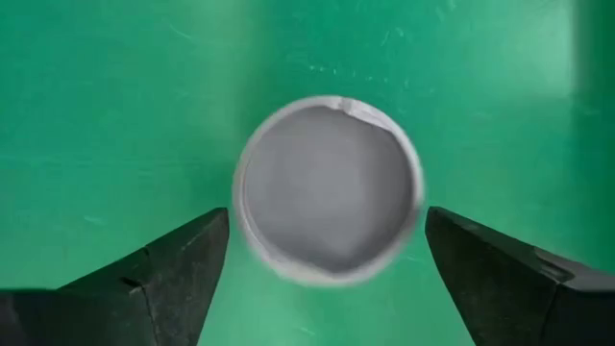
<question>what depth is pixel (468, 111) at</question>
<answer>6.8 in</answer>
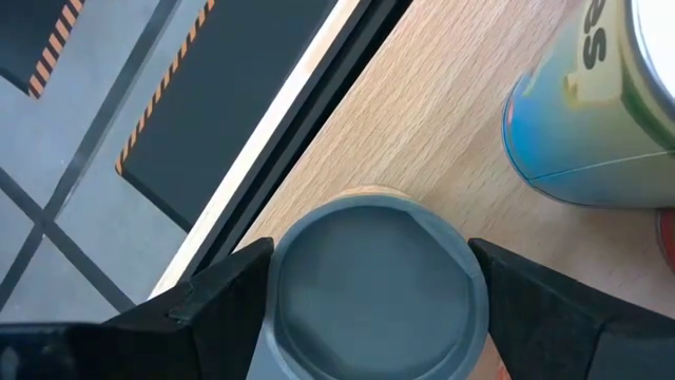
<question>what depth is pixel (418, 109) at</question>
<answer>6.1 in</answer>
